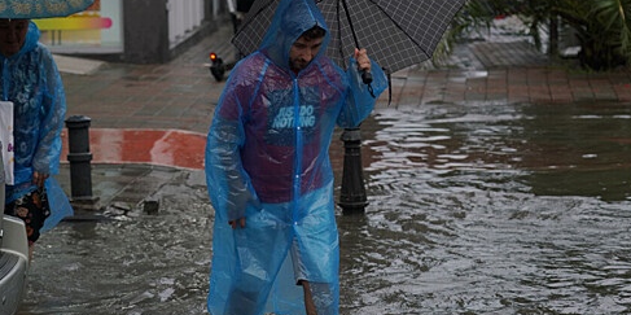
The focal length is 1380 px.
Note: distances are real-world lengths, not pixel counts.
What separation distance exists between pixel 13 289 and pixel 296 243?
3.94 feet

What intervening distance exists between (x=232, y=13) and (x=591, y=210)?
8196 millimetres

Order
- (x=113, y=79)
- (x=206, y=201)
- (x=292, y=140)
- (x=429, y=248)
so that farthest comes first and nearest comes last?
1. (x=113, y=79)
2. (x=206, y=201)
3. (x=429, y=248)
4. (x=292, y=140)

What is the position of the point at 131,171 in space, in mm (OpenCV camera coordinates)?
(-1456, 113, 10987)

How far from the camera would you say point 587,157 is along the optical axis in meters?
11.4

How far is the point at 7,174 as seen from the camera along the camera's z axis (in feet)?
22.0

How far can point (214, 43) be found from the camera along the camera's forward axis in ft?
69.2

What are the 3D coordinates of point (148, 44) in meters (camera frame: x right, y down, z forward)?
(-2.18, -1.47, 18.07)

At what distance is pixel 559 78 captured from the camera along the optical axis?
53.9 feet

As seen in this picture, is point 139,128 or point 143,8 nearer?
point 139,128

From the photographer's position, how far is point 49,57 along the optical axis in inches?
274

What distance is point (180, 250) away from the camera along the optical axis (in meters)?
8.39

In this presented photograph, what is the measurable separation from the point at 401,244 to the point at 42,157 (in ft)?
8.24

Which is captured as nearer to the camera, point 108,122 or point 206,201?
point 206,201

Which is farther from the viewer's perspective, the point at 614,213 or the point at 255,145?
the point at 614,213

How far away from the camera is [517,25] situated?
2422 cm

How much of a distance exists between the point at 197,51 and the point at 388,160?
887 centimetres

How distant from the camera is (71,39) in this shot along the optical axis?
18.1m

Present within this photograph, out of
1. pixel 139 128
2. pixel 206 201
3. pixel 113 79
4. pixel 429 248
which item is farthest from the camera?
pixel 113 79

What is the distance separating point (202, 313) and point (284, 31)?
1838 mm

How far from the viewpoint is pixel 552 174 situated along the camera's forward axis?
35.0ft

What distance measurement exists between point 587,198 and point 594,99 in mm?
5243

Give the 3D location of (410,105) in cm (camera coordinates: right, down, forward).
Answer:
(100, -55, 1453)
